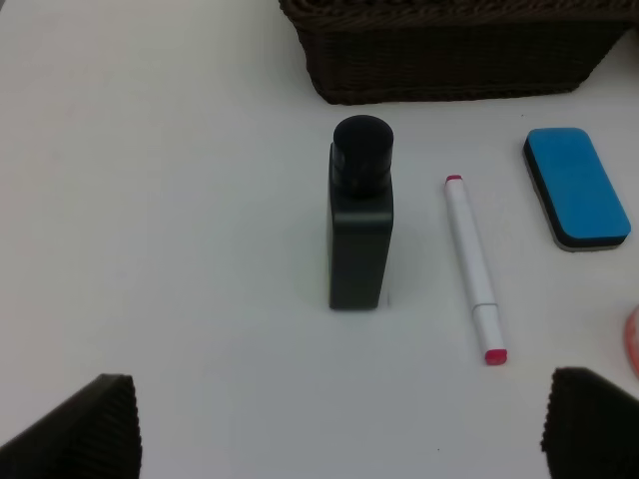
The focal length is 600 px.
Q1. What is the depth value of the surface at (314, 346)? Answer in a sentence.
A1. It's 40 cm away.

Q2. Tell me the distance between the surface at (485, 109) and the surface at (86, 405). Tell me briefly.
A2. Somewhere around 49 cm.

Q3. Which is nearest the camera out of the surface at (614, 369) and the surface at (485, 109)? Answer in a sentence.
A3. The surface at (614, 369) is nearer.

